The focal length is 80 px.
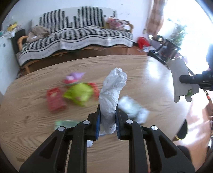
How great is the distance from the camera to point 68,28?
955 mm

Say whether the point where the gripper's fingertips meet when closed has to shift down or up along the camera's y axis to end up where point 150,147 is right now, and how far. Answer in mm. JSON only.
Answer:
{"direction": "down", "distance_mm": 17}

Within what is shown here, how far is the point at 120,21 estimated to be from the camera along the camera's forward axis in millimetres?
979

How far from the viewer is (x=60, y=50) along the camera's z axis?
752 millimetres

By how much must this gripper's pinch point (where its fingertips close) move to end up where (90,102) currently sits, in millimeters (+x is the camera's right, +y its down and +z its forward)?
(-53, 17, 122)

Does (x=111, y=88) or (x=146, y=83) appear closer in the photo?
(x=111, y=88)

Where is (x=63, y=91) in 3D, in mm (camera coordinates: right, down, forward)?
(-155, 18, 266)

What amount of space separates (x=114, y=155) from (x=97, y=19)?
1640 mm

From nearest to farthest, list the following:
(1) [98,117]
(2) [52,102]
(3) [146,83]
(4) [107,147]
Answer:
1. (1) [98,117]
2. (4) [107,147]
3. (2) [52,102]
4. (3) [146,83]

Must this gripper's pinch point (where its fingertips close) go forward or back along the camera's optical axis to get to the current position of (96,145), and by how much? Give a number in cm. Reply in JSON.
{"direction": "forward", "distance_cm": 3.6}

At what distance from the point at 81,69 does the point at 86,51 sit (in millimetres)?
1299

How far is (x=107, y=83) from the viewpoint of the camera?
4.00 inches

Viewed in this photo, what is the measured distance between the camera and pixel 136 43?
2071mm

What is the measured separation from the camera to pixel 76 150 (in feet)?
0.135

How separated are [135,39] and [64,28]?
1.852 metres

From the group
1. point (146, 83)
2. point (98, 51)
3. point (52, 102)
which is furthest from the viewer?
point (98, 51)

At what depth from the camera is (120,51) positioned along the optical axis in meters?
1.611

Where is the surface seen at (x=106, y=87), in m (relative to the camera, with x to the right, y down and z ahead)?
(0.000, 0.002, 0.098)

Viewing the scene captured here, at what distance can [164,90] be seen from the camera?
1.090 feet

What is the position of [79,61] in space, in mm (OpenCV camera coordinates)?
(-142, -127, 398)

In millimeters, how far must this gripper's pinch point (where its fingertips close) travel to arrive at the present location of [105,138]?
114

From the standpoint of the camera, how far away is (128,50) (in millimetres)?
1293

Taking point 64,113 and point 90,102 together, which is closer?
point 64,113

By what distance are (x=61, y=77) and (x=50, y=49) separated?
2.216 ft

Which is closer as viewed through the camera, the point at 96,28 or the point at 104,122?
the point at 104,122

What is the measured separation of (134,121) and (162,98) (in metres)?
0.312

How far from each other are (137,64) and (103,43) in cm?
67.0
